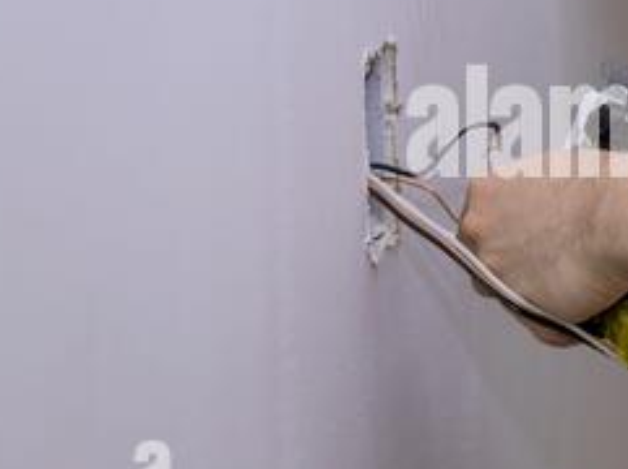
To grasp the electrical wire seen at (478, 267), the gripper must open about 0.9 cm.
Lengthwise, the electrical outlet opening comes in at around 13.1 cm.
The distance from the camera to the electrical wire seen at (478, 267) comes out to 113.7 cm.
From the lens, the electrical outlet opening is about 118.3 cm away.
